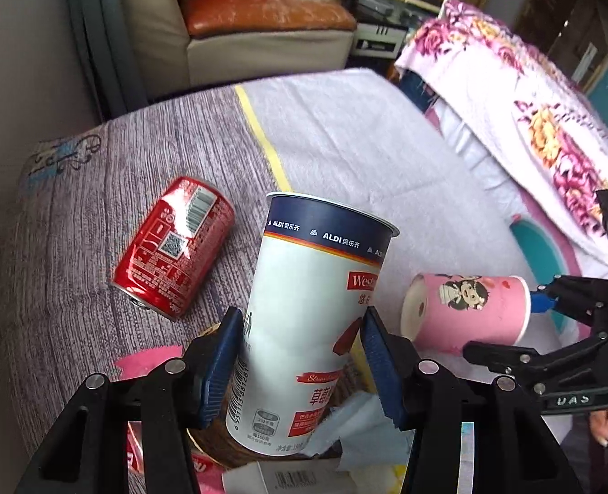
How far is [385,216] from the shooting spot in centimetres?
25.9

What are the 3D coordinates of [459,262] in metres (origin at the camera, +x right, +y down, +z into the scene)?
(0.158, 0.016, 0.252)

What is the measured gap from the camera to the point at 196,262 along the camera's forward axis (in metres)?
0.174

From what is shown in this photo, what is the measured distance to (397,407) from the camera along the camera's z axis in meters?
0.067

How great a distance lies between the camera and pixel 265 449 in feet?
0.320

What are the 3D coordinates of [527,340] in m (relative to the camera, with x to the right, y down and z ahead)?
(0.250, 0.104, 0.224)

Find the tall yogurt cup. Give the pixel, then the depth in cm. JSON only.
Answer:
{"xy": [308, 313], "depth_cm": 9.5}

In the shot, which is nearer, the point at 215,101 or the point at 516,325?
the point at 516,325

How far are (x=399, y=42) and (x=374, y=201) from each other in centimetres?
149.3

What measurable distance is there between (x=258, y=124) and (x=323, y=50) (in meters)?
0.868

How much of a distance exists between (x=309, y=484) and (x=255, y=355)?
0.088 m

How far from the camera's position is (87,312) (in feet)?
0.579

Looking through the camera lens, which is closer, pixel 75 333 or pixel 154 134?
pixel 75 333

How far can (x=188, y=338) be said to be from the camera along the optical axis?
0.613 ft

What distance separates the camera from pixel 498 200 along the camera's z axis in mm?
551

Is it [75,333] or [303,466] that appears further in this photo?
[75,333]

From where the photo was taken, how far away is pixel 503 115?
439 millimetres

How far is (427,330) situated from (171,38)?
99.3cm
